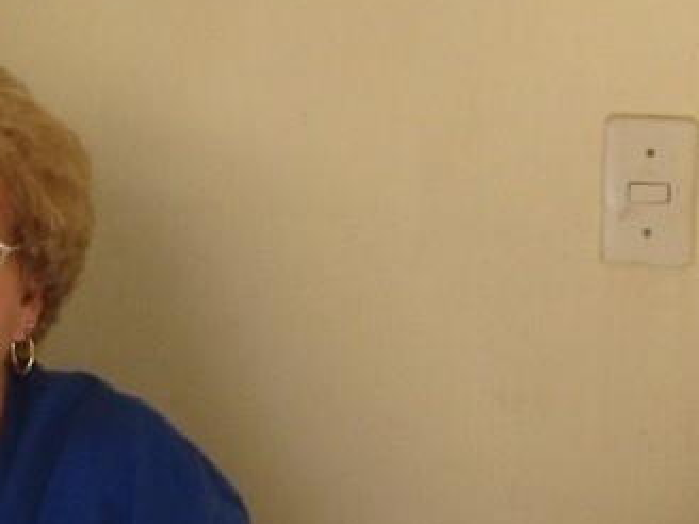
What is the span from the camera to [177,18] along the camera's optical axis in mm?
1891

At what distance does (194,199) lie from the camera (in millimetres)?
1909

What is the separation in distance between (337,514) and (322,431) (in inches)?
3.3

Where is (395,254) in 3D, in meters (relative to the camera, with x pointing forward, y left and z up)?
(1.89, -0.04, 0.01)

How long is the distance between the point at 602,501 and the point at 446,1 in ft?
1.64

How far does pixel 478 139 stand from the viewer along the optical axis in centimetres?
187

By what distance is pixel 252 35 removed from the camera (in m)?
1.88

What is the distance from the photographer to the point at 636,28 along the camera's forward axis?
6.07ft

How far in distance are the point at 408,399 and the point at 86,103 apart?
42 centimetres

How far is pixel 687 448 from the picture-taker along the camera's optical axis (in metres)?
1.88

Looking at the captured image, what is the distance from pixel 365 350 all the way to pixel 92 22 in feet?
1.33

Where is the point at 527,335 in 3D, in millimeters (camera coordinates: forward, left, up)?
(1886, -170, -70)

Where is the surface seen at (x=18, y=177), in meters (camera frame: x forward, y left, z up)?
(1.67, 0.28, 0.07)

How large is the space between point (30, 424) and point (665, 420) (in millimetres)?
605

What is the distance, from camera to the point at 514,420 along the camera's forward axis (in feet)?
6.21

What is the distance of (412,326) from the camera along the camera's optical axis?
1897mm

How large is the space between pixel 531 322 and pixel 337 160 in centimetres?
24

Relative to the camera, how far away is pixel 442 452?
1905 millimetres
